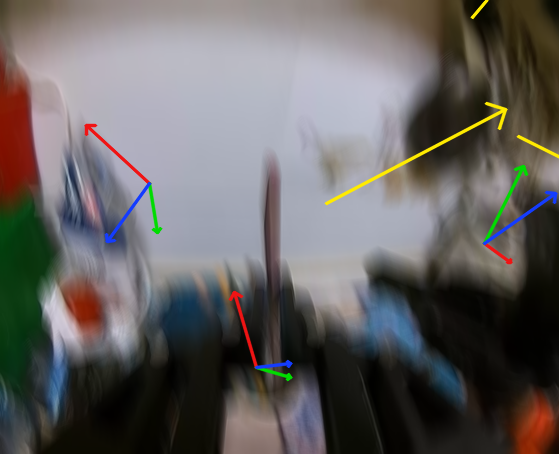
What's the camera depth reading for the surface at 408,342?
About 0.41 m from the camera.

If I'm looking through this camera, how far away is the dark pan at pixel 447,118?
0.28 m, roughly.

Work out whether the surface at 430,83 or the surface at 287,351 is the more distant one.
I think the surface at 430,83.

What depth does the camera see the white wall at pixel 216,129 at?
About 0.29 m from the camera.

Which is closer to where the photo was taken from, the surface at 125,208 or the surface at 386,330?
Going with the surface at 125,208.

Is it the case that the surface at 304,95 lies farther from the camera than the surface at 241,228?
No.

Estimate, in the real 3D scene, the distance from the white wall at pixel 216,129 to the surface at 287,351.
0.30 m

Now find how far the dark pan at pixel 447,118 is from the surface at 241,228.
The distance is about 0.41 m.

